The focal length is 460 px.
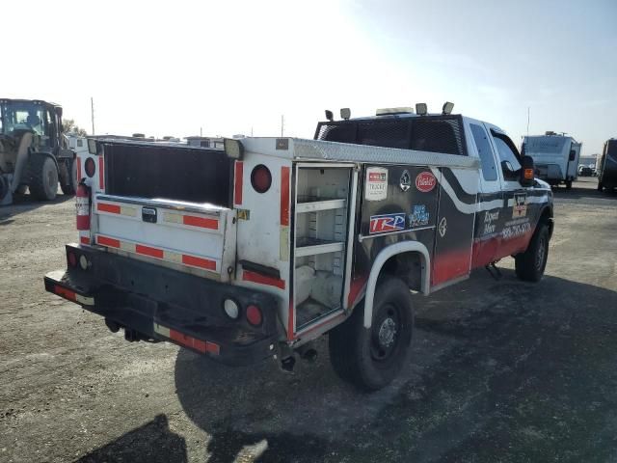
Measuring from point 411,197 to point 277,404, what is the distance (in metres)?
1.90

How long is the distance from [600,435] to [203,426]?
8.78 feet

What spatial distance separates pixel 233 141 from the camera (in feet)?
9.02

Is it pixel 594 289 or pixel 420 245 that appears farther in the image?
pixel 594 289

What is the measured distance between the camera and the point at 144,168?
3535mm

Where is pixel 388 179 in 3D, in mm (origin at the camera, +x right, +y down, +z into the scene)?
(589, -382, 3432)

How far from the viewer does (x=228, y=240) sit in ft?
9.47

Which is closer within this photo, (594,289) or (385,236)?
(385,236)

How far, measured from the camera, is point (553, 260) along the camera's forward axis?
8.88m

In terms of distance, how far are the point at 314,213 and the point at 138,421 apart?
1.83 metres

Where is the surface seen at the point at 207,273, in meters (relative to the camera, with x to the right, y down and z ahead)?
(-0.66, 0.28, 3.04)

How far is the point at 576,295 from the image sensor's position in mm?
6484

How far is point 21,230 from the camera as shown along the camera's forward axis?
9617mm

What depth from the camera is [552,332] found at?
16.6ft

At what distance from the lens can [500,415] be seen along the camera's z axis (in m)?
3.37

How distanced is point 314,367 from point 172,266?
1563mm

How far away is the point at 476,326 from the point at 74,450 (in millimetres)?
4056

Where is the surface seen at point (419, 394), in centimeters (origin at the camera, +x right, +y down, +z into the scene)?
(87, 127, 364)

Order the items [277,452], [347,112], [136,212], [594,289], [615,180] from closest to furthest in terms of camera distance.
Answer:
1. [277,452]
2. [136,212]
3. [347,112]
4. [594,289]
5. [615,180]

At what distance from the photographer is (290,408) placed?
11.0 feet

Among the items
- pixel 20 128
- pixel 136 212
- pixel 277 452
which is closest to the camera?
pixel 277 452

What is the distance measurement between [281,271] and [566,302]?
5.00 metres

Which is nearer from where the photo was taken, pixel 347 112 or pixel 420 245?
pixel 420 245
